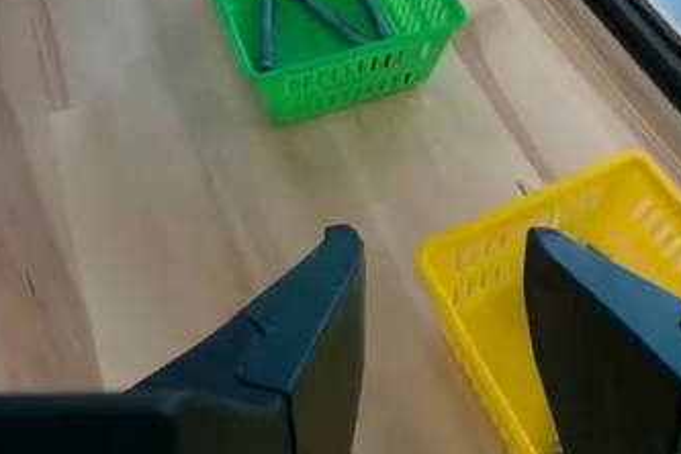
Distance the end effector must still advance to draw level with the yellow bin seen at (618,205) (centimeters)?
roughly 17.2 cm
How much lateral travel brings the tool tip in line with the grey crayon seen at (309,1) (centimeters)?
left 6.1 cm
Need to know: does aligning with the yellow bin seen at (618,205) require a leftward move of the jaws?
no
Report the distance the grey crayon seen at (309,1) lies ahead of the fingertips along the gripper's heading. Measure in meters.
roughly 0.307 m
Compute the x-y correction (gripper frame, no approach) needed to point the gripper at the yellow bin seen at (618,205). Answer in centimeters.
right 9.0 cm and down 7.5 cm
